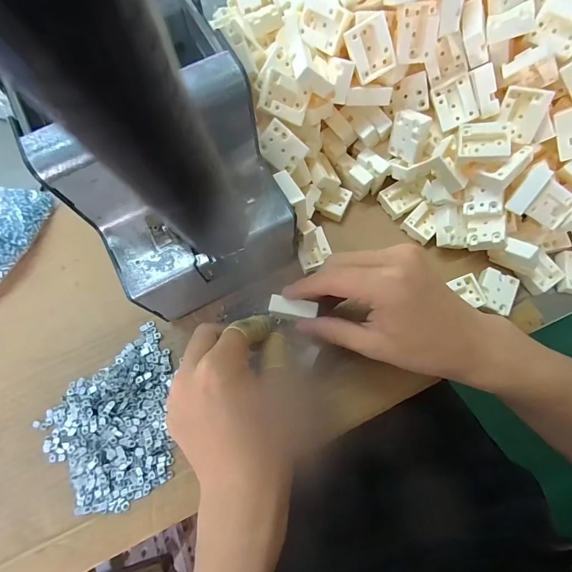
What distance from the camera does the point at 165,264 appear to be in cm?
22.5

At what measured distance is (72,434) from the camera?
0.841 feet

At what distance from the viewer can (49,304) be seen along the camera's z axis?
0.298 meters

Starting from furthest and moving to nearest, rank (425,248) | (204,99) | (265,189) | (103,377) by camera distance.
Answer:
(425,248), (103,377), (265,189), (204,99)

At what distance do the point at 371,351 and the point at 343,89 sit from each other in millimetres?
195

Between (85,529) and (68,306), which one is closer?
(85,529)

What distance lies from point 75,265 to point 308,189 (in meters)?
0.220

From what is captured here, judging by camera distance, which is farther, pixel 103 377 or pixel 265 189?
pixel 103 377

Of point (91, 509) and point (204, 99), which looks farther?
point (91, 509)

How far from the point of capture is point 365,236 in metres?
0.318

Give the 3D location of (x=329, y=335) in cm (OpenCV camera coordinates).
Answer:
(3.0, 3.4, 22.9)

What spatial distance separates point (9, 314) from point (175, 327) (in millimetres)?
145

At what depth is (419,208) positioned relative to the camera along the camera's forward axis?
31.0 centimetres

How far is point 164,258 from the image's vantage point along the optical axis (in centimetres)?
22.6

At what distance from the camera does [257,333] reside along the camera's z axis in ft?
0.754

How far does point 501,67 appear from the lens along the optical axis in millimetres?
256

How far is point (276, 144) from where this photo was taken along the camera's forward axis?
0.260m

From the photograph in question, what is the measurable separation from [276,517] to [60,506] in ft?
0.588

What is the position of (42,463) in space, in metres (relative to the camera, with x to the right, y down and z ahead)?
(-0.188, 0.137, 0.256)

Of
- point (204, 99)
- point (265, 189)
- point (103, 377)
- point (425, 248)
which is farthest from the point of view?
point (425, 248)

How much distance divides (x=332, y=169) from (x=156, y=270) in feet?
0.599

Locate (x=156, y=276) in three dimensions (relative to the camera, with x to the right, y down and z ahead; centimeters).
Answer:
(-8.5, -0.6, 22.2)

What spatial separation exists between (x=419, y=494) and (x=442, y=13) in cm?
47.3
